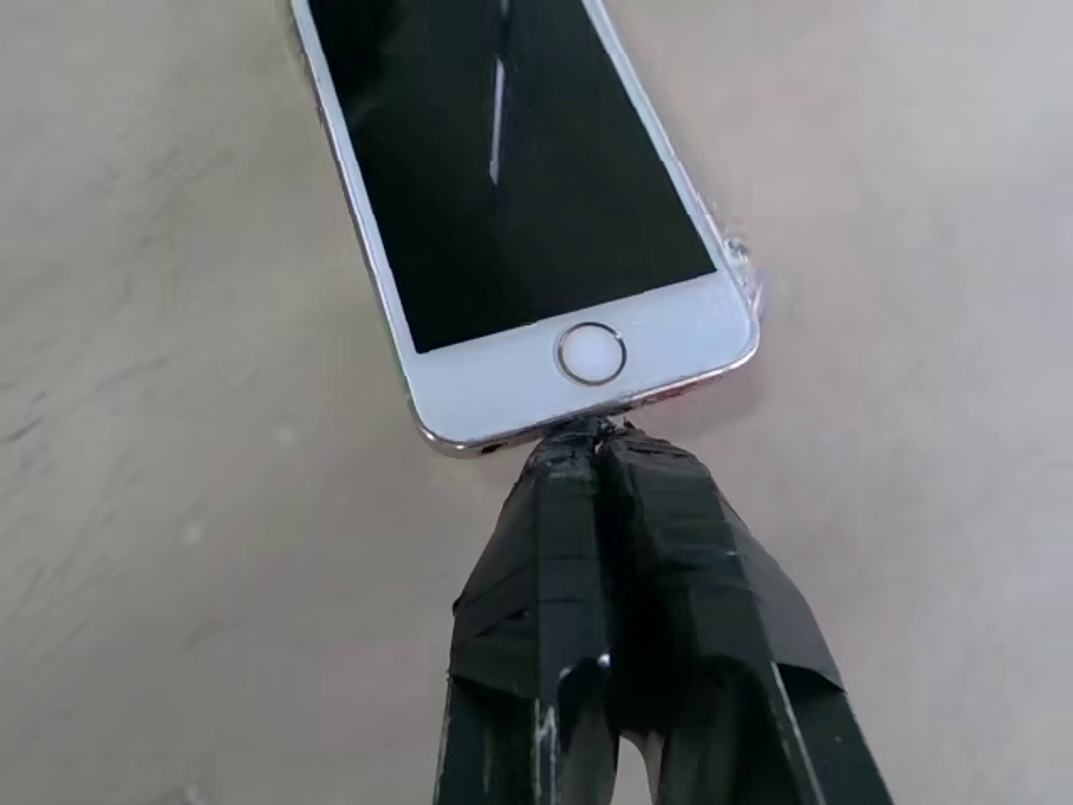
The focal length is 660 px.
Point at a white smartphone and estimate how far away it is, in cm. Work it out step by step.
Location: (557, 280)
Opposite edges: (361, 235), (667, 139)
Span in pixels = sqrt((667 - 361)^2 + (235 - 139)^2) = 321 px
Real span ≈ 5.8 cm
Distance from the camera = focal length * real span / span in pixels = 660 * 5.8 / 321 = 11.9 cm
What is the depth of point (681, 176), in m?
0.120
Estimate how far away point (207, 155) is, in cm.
12.4
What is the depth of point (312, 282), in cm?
11.7
